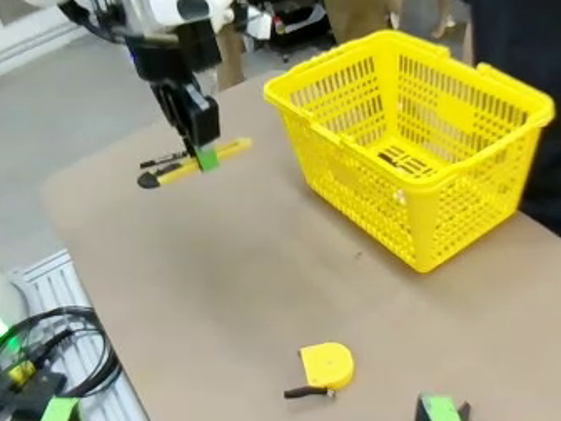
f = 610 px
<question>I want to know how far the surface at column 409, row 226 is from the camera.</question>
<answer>0.767 m</answer>
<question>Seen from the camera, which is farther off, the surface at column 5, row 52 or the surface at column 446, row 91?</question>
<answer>the surface at column 5, row 52</answer>
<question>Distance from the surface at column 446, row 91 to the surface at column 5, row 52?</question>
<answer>4.196 m</answer>
